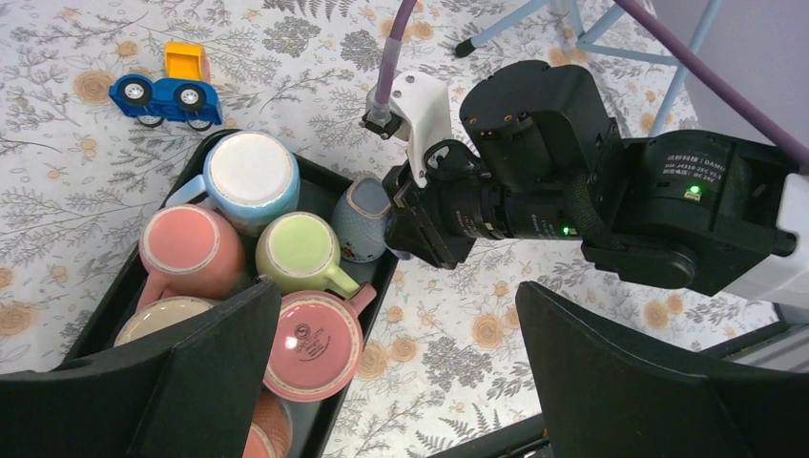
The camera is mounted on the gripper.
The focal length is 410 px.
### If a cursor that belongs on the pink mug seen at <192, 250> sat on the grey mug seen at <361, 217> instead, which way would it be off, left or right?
right

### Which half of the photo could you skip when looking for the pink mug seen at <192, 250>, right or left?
right

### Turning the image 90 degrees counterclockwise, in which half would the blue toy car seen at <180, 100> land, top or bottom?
bottom

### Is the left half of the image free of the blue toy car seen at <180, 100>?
no

